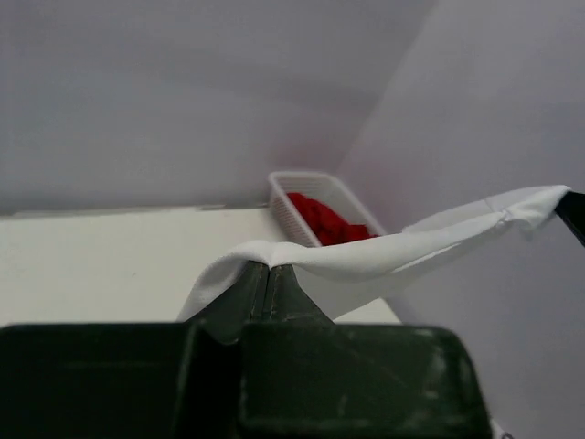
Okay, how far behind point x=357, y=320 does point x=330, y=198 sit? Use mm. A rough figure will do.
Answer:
280mm.
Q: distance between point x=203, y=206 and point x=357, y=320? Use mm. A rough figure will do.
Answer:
roughly 478mm
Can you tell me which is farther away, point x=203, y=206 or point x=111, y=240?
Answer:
Point x=203, y=206 sits farther back.
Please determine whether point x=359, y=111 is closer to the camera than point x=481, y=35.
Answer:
no
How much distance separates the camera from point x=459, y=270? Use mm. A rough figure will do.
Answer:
The depth is 851mm.
